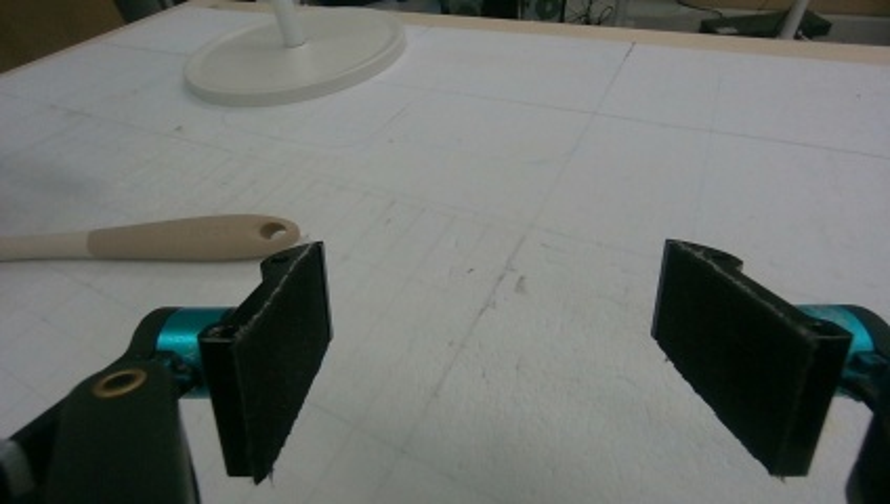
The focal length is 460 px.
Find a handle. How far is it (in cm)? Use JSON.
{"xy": [221, 236], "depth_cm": 22.9}
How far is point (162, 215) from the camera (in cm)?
27.4
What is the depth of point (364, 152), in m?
0.303
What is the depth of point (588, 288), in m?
0.202
